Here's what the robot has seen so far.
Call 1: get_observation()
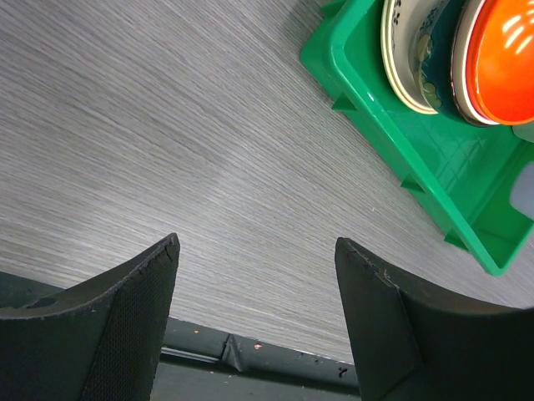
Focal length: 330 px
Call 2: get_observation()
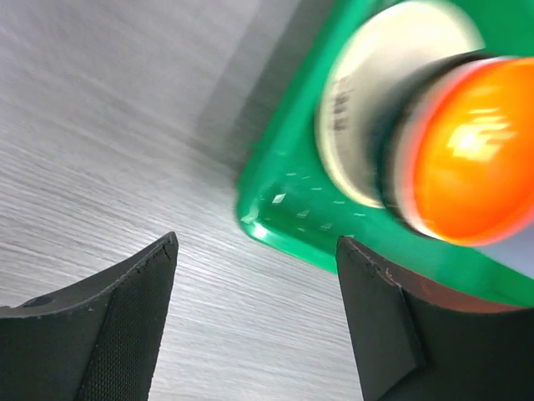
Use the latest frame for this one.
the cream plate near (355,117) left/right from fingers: right: 0.07m
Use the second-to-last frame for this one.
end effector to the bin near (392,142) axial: 0.11m
